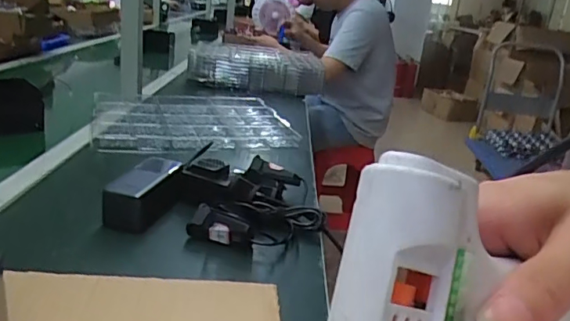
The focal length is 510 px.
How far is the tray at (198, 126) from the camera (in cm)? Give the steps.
Opposite edges: (91, 130), (301, 135)
Physical span ~ 44.4 cm
Span in pixels = sqrt((301 - 91)**2 + (135 - 130)**2) = 210 px
Depth = focal length * physical span / span in pixels = 510 * 44.4 / 210 = 107.8 cm
